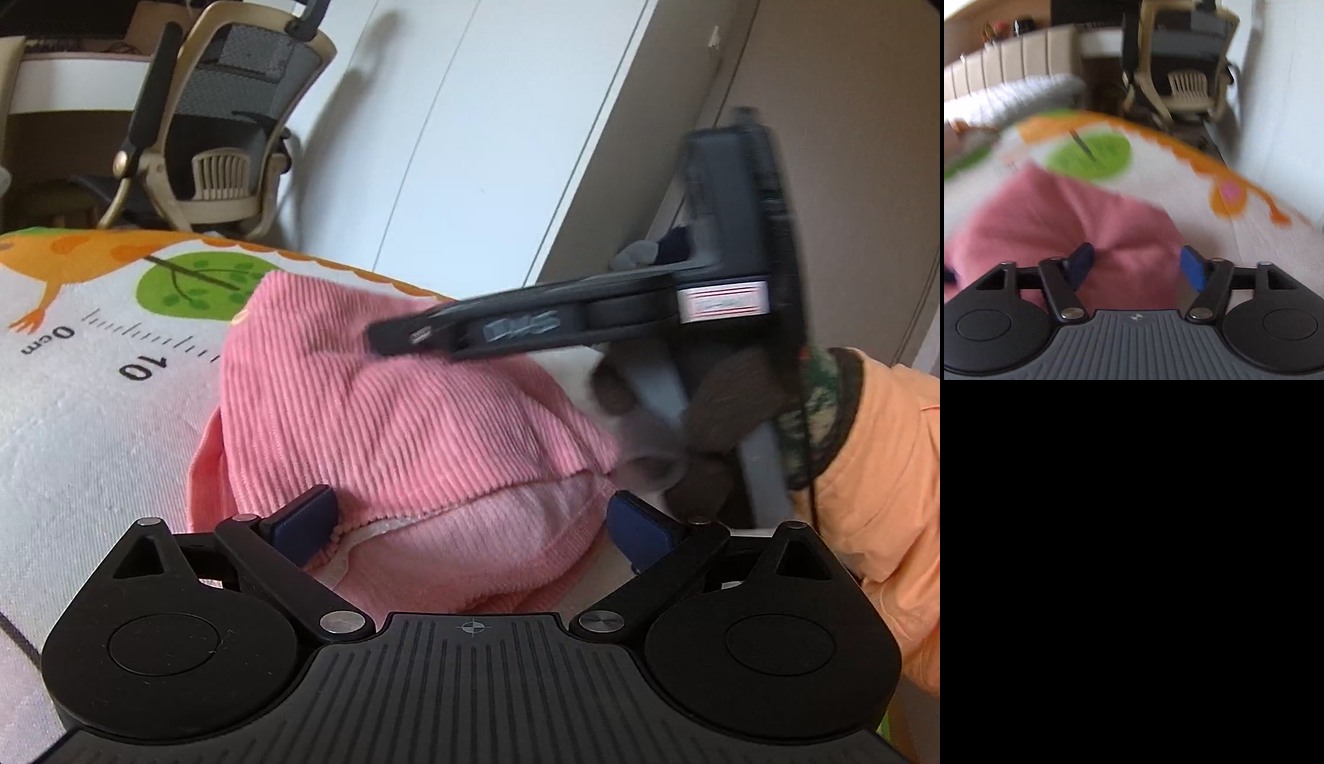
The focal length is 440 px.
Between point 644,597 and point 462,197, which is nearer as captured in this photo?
point 644,597

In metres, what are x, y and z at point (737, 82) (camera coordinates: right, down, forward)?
(0.773, -0.882, 0.864)

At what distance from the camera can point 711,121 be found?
3.119ft

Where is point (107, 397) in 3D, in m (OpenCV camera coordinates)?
(-0.188, 0.005, 0.170)

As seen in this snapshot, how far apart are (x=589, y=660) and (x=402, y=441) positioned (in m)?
0.11

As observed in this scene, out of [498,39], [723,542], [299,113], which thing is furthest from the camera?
[299,113]

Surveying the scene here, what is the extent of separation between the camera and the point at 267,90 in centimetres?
79.6

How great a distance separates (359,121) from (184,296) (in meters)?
0.93

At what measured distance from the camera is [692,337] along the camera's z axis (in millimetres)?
149

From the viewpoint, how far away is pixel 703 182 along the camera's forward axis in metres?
0.12

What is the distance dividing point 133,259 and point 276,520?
0.36 metres

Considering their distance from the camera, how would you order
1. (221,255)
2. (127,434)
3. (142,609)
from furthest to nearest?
(221,255) → (127,434) → (142,609)

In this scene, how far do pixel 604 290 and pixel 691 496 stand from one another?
0.10m

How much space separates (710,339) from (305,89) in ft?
3.96

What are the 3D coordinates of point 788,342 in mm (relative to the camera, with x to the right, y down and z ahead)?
(111, -16, 124)

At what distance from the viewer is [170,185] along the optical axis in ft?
2.26

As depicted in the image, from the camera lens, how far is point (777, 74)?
0.78m

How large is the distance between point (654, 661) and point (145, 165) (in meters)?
0.99

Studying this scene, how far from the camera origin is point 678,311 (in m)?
0.13

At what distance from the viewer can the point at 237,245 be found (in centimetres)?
39.2

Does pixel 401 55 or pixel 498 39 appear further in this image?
pixel 401 55

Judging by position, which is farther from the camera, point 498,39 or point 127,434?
point 498,39

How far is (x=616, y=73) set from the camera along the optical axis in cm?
60.3
